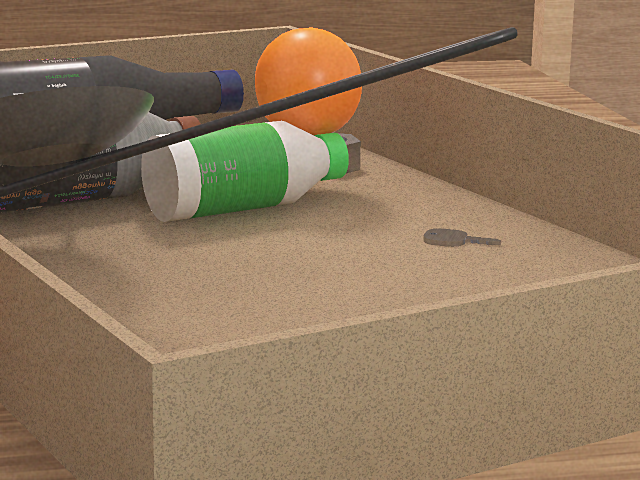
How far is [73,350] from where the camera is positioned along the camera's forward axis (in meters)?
0.609

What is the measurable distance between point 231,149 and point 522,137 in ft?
0.605

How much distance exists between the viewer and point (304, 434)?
0.587 m

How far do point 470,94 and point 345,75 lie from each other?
3.47 inches

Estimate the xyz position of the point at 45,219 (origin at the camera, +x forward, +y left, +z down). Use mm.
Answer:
(963, 169, -13)

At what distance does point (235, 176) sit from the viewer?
95.3 centimetres

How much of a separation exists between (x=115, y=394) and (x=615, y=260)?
1.345 ft

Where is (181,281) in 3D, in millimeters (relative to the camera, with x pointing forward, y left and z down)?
(854, 75, 23)

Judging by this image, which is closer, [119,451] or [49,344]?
[119,451]

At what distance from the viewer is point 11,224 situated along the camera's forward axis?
952 millimetres

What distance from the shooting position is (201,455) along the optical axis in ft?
1.854

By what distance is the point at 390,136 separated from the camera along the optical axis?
43.99 inches

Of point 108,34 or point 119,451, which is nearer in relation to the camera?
point 119,451

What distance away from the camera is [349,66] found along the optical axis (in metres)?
1.002

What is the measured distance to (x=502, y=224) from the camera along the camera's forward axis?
0.969m

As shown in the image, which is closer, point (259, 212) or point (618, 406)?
point (618, 406)

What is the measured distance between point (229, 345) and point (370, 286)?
295 mm
